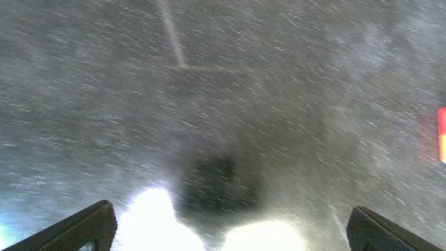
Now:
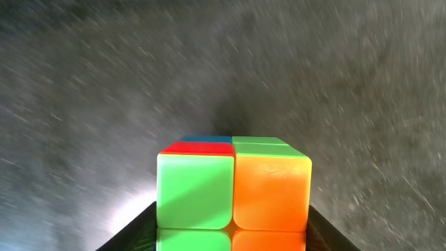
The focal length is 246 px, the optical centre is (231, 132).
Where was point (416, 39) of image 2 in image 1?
out of view
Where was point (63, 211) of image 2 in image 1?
[310, 87]
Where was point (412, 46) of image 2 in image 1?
out of view
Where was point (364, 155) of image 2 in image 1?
out of view
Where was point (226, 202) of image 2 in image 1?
out of view
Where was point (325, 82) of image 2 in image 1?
out of view
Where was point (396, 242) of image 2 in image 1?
out of view
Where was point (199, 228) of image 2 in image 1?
moved
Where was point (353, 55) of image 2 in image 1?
out of view
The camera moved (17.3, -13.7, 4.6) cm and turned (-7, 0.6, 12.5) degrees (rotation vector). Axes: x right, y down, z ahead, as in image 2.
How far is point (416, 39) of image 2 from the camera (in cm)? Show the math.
In image 1: out of view, so can't triangulate
Estimated depth ≈ 18.6 cm
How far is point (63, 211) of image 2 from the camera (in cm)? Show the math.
In image 1: (310, 87)
Lens distortion: small
Corrected for the turn = (310, 87) rotated by (7, -0.6, -12.5) degrees = (295, 39)
Parallax in x = 295 - 63 = 232 px
Pixels from centre = 295 - 231 = 64 px
Depth = (focal length * move right - pixels from centre * move ahead) / parallax = (246 * 17.3 - 64 * 4.6) / 232 = (4255.8 - 294.4) / 232 = 3961.4 / 232 = 17.1 cm
